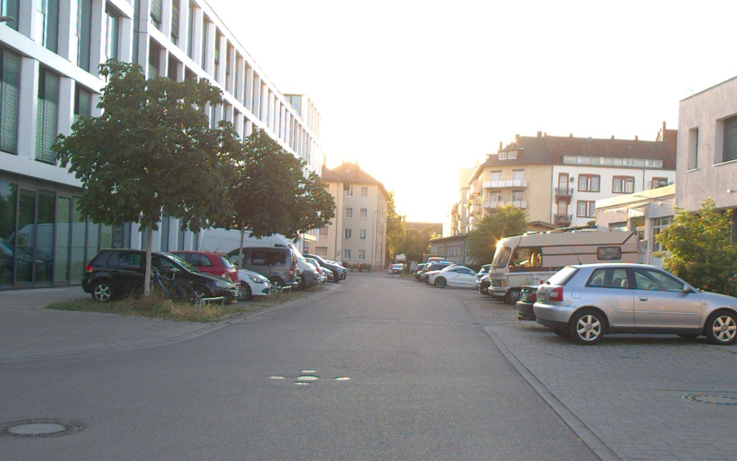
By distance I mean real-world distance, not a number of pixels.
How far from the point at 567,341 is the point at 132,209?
37.4ft

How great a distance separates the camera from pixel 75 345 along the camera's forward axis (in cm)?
1398

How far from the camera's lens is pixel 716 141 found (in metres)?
33.6

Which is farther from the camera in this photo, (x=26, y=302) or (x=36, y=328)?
(x=26, y=302)

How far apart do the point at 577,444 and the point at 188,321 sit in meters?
12.8

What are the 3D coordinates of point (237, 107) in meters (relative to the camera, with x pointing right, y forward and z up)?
(-8.30, 53.44, 7.40)

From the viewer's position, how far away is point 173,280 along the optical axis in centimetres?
2136

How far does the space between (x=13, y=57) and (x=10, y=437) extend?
20840 millimetres

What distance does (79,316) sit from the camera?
18.4 metres

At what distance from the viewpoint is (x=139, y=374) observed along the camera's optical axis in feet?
34.9

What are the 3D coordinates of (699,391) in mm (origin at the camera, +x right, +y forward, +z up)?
(3946, 9862, -1824)

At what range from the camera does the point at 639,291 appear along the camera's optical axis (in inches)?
597

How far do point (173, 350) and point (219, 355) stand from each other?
1066 millimetres

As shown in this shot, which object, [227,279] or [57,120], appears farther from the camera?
[57,120]

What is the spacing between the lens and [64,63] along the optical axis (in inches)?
1099

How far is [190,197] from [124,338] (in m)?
5.41

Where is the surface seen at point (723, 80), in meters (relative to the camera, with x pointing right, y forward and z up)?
(14.04, 33.09, 5.65)

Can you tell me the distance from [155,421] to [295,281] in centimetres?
2568

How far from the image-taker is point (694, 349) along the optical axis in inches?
543

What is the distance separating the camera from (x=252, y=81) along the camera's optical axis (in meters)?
57.8

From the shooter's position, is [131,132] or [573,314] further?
[131,132]

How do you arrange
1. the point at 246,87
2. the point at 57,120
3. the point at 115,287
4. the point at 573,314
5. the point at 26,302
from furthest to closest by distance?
the point at 246,87
the point at 57,120
the point at 115,287
the point at 26,302
the point at 573,314

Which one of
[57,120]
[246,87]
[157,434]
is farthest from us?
[246,87]
